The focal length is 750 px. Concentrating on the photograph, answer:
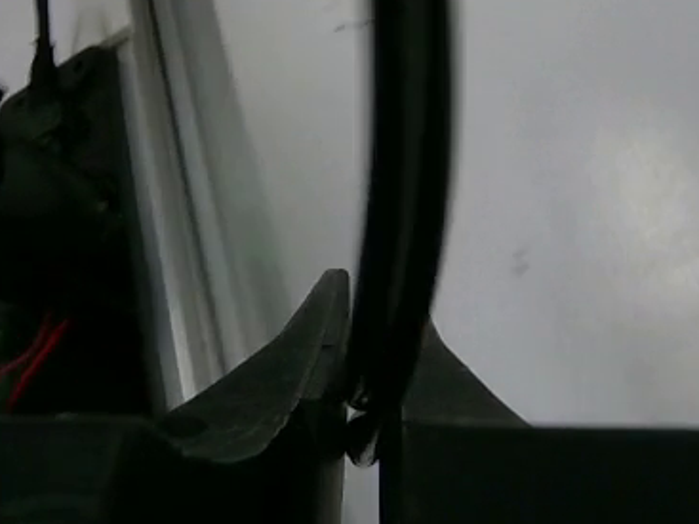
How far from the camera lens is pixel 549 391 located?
227 mm

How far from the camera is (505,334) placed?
0.784ft

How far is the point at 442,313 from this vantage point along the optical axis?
0.824 ft

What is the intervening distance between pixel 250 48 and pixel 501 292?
0.17 meters

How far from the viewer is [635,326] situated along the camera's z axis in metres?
0.22

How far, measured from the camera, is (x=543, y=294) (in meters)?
0.24

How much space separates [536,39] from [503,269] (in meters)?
0.09

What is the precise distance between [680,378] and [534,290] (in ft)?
0.17

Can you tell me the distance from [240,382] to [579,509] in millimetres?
65

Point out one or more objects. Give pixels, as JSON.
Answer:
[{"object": "cable", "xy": [402, 29]}]

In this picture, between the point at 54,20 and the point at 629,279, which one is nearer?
the point at 629,279

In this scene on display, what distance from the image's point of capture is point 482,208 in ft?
0.84

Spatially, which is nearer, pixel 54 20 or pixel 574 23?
pixel 574 23

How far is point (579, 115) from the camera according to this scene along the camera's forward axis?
24.9cm

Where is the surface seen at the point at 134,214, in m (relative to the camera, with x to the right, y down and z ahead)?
(-0.092, -0.021, 0.326)

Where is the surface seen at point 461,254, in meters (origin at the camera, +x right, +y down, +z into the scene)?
(0.039, -0.003, 0.254)

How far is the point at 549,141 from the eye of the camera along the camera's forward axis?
251 millimetres

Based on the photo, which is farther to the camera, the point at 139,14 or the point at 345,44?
the point at 139,14
